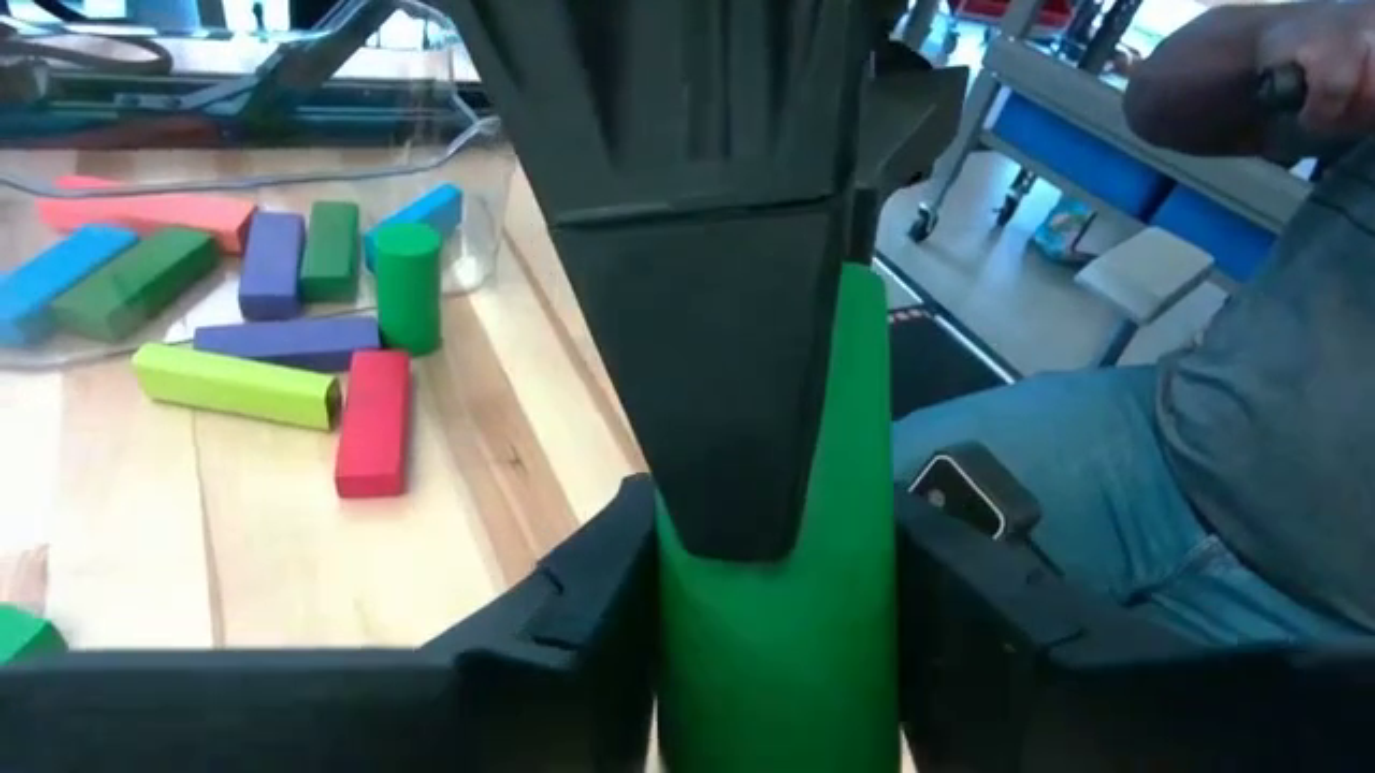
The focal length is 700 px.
Operator: The yellow-green bar at [198, 378] should sit in the middle of the final image. Trimming is not allowed, only adding canvas: which side, left or right?
Robot: left
Operator: Sweeping upward from the bottom border of the picture, would the yellow-green bar at [198, 378] be reached after the green cylinder at [409, 243]?
Robot: no
Operator: Which direction, right or left, would you tug the green cylinder at [409, 243] to get it farther from the middle of the image?
Robot: left
Operator: Scanning the photo from right to left, which object comes up first: the yellow-green bar at [198, 378] or the green cylinder at [409, 243]?
Robot: the green cylinder
Operator: Would a gripper entering from the left border of the photo reach the red bar at [370, 462] sooner than one entering from the right border?
Robot: yes
